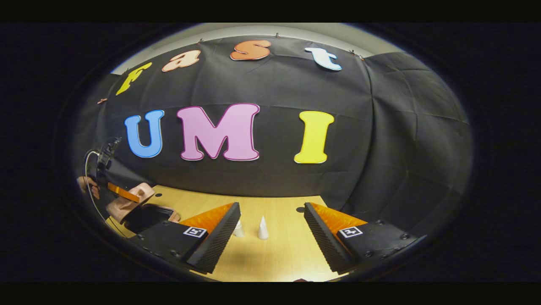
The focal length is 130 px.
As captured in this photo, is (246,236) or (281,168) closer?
(246,236)

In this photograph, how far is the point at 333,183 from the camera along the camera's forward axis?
648 millimetres

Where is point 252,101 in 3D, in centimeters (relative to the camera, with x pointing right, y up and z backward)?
(-6.9, 26.2, -42.4)

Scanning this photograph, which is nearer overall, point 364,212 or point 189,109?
point 189,109

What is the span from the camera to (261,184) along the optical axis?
2.030 ft

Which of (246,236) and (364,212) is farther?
(364,212)

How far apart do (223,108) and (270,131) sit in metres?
0.213

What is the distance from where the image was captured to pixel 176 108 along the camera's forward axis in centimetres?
38.7

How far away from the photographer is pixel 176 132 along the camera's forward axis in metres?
0.440

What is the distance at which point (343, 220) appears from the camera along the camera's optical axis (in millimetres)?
90

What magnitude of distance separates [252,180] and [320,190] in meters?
0.378

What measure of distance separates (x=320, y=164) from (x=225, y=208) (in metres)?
0.541

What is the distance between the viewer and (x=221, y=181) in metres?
0.597

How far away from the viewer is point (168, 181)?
0.582 m

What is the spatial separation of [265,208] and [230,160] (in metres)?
0.311

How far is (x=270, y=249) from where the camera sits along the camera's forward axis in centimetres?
35.7

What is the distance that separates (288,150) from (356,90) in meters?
0.506

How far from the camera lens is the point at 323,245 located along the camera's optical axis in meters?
0.073

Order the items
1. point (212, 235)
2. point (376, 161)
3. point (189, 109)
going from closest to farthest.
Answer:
point (212, 235), point (189, 109), point (376, 161)

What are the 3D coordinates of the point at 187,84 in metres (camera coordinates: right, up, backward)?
(-0.366, 0.390, -0.340)

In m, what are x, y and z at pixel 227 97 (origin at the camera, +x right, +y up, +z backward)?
(-0.165, 0.283, -0.404)

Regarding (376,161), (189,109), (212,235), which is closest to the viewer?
(212,235)

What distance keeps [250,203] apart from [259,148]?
0.328 meters
